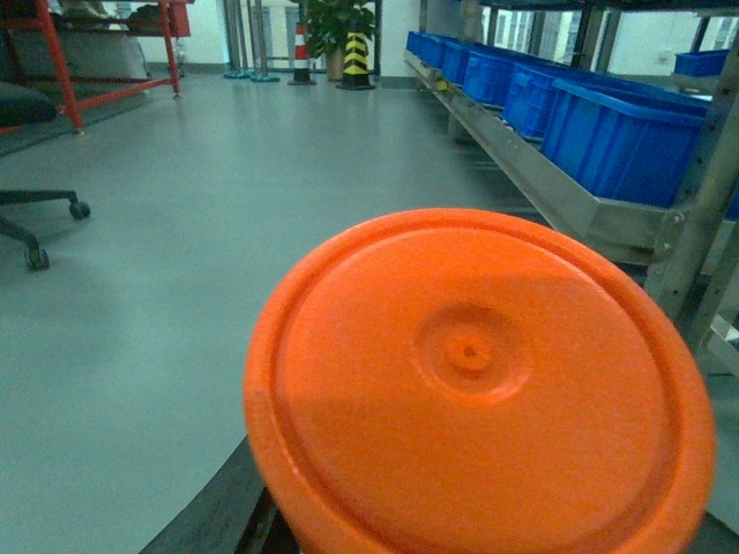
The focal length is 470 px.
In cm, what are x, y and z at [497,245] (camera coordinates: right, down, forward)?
(1.8, -0.7, 7.1)

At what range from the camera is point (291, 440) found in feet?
0.224

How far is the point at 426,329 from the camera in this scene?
73mm

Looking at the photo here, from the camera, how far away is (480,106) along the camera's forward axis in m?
1.513

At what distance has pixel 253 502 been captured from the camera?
7.0cm

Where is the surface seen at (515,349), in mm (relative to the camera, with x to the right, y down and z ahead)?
(21, 10, 72)

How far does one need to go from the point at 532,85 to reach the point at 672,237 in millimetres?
640

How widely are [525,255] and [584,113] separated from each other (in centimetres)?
96.2

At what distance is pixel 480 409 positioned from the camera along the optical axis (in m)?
0.071

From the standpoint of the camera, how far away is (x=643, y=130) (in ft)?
2.486

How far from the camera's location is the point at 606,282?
6.9 cm

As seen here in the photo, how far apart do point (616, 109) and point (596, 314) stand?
33.39 inches

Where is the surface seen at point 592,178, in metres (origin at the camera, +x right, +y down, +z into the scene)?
(0.394, -0.201, 0.845)

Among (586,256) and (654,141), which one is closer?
(586,256)

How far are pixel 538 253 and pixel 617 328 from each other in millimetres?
16

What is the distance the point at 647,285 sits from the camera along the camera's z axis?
84.4 centimetres

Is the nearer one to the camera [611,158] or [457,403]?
[457,403]

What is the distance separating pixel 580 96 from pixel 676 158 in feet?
0.764

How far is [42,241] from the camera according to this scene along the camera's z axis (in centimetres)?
143.9

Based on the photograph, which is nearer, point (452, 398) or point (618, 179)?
point (452, 398)
